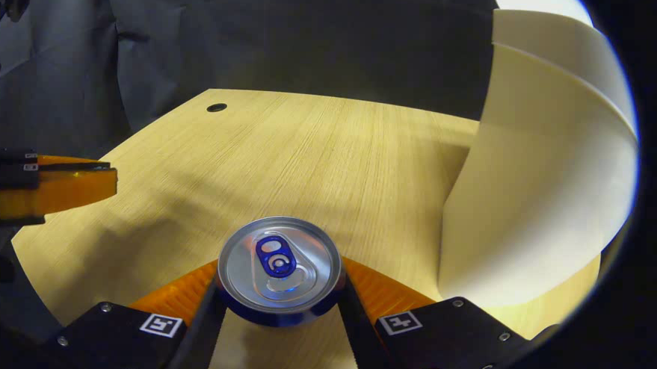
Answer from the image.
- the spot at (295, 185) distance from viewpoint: 0.35 m
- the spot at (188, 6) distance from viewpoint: 0.37 m
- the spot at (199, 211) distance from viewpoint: 0.30 m
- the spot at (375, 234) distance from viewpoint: 0.30 m
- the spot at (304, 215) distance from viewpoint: 0.31 m
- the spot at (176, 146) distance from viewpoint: 0.41 m
